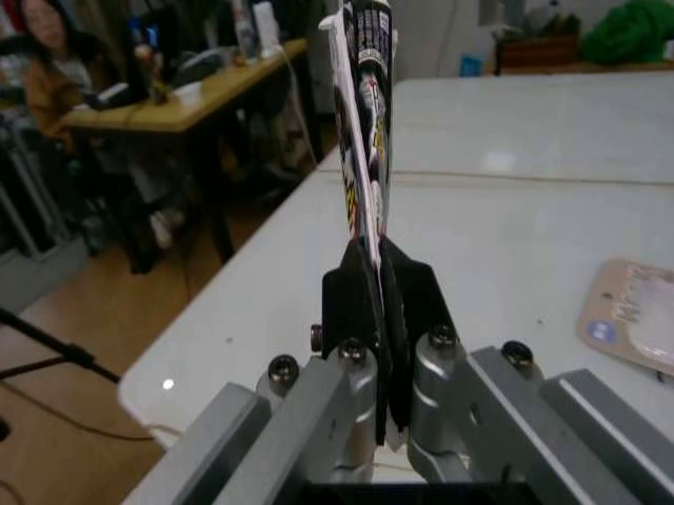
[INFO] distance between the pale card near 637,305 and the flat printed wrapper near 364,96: 12 inches.
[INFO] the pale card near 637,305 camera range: 12 inches.
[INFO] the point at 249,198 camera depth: 79 inches.
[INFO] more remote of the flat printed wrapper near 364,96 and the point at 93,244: The point at 93,244.
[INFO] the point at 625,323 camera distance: 11 inches.
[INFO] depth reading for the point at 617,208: 15 inches.
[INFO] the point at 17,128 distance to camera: 82 inches.
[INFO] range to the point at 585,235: 14 inches.
